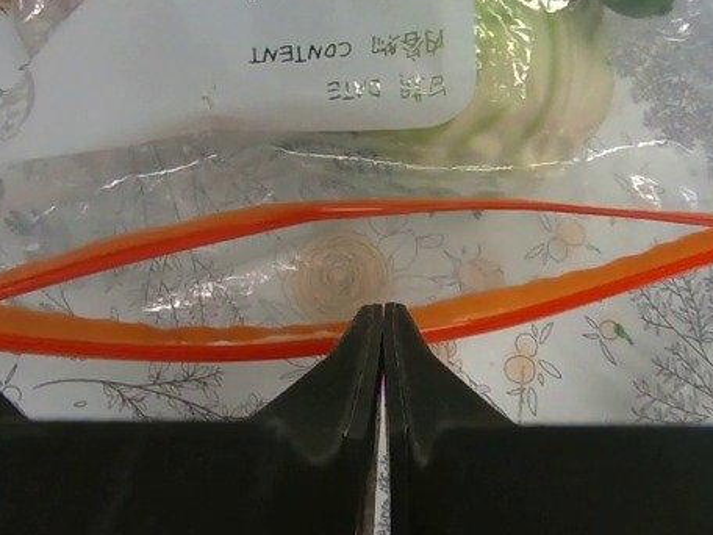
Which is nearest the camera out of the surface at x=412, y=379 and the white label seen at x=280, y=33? the surface at x=412, y=379
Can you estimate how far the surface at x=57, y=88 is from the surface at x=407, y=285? approximately 14.3 centimetres
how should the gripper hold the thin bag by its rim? Pinch gently, avoid tearing
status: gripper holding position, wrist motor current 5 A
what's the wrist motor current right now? The wrist motor current is 5 A.
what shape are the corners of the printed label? The visible corner of the label is rounded.
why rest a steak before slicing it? To keep the juices in
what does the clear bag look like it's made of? It looks like thin, transparent plastic.
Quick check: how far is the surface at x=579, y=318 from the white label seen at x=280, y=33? approximately 16.9 centimetres
